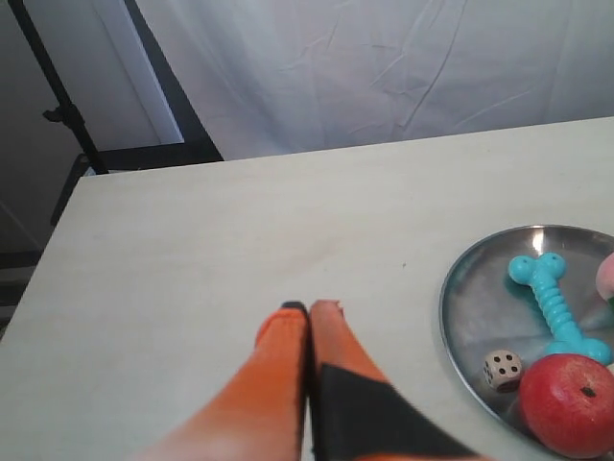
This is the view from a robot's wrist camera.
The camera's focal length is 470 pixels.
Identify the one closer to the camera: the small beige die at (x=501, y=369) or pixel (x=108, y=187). the small beige die at (x=501, y=369)
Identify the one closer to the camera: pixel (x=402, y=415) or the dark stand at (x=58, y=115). pixel (x=402, y=415)
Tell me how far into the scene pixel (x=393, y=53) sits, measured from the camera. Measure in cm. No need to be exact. 78 cm
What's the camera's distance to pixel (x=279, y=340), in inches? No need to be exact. 4 in
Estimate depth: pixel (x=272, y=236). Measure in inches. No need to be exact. 25 in
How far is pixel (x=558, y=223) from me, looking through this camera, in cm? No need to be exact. 59 cm
